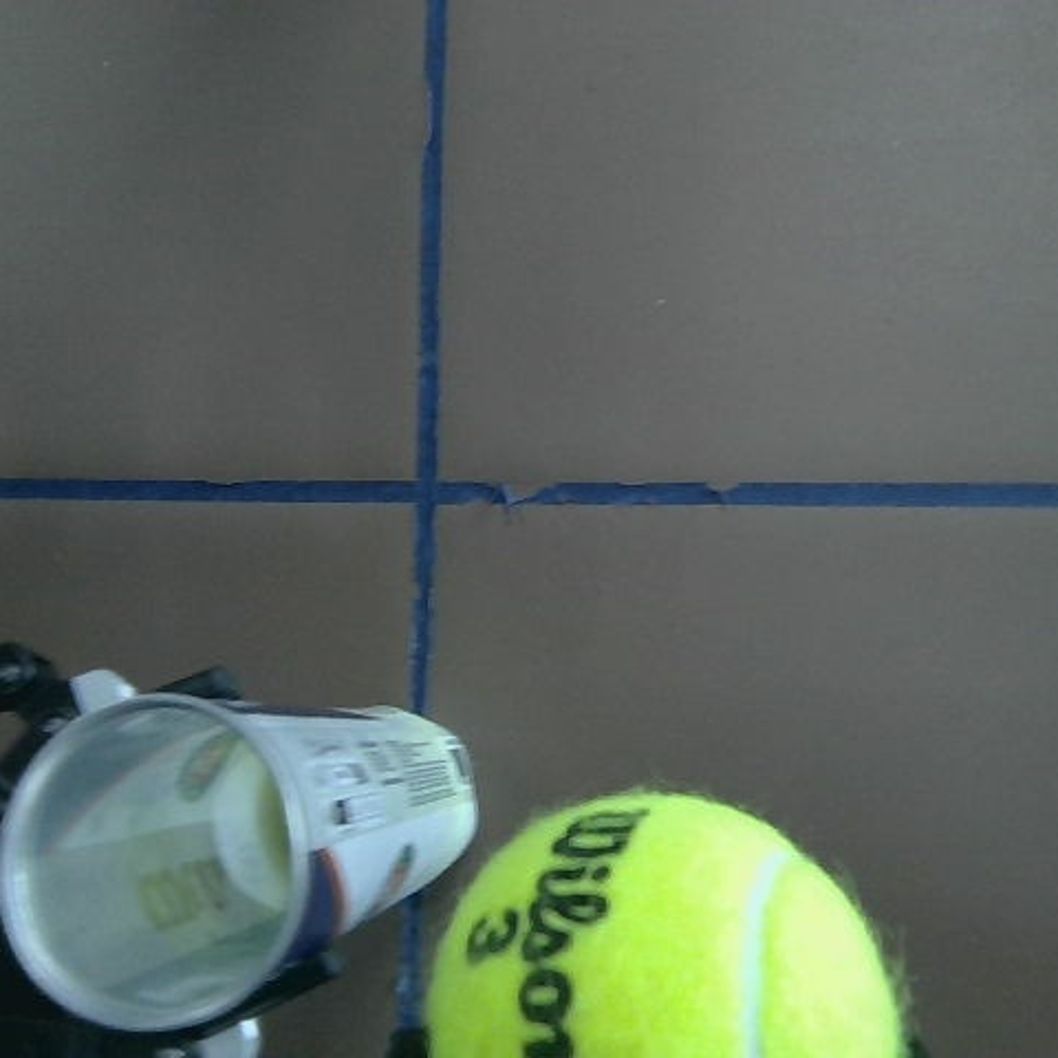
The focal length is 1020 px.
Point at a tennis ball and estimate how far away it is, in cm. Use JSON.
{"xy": [646, 924], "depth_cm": 12.7}
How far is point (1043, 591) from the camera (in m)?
0.415
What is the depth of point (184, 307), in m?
0.483
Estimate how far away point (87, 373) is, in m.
0.487
